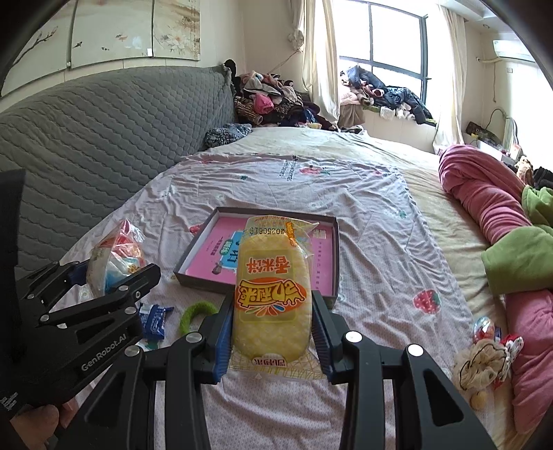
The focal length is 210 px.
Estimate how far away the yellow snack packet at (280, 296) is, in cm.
10.2
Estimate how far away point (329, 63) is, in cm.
164.2
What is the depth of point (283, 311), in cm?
9.3
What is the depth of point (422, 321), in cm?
28.5
